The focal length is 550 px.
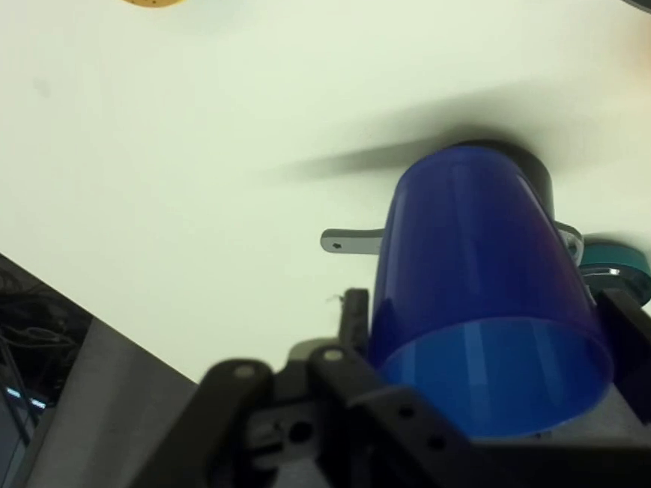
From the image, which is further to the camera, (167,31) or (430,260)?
(167,31)

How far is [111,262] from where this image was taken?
2.194 ft

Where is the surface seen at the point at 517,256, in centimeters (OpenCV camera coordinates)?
(5.0, 0.3, 14.1)

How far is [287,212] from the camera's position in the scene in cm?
54.1

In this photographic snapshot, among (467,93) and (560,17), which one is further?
(467,93)

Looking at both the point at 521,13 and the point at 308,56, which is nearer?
the point at 521,13

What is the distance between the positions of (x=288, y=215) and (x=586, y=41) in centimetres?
30.5

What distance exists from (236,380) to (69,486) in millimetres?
1734

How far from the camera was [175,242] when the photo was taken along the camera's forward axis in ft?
2.019

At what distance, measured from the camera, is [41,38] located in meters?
0.418

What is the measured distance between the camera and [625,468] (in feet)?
0.281

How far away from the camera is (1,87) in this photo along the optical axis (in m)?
0.464

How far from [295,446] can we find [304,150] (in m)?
0.371

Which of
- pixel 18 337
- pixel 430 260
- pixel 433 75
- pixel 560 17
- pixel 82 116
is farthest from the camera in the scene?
pixel 18 337

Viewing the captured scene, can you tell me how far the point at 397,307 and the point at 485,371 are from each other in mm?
57

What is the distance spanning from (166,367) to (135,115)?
1.387 metres

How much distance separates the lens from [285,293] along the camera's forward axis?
672mm

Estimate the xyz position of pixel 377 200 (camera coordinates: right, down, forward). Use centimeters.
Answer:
(4.8, -4.1, 50.7)

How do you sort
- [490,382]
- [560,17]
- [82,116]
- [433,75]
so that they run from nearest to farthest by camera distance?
[490,382], [560,17], [433,75], [82,116]

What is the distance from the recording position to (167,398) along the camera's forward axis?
5.452ft

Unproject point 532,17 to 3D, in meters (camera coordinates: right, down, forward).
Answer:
(0.131, -0.144, 0.339)

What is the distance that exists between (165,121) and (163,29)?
0.090m

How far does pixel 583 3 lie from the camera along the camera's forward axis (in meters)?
0.326
